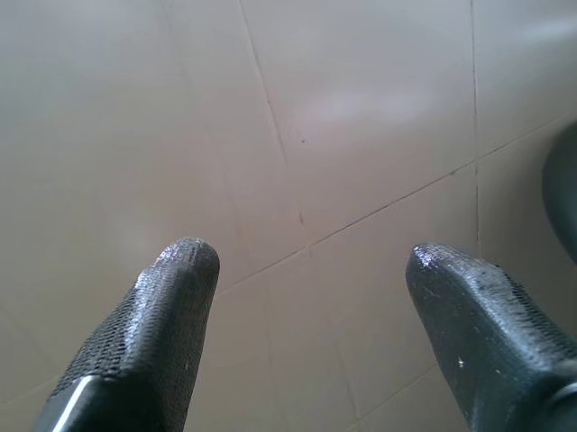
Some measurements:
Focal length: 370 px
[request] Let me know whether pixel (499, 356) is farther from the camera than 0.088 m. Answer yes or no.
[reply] no
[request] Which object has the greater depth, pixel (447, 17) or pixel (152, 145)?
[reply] pixel (447, 17)
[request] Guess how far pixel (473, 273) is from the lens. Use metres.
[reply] 0.073 m
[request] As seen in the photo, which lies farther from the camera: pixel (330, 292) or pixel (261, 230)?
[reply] pixel (330, 292)
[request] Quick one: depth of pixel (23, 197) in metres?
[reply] 0.195 m
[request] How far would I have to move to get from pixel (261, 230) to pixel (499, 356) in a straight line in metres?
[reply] 0.217 m
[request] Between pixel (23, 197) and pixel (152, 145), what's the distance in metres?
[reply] 0.073 m
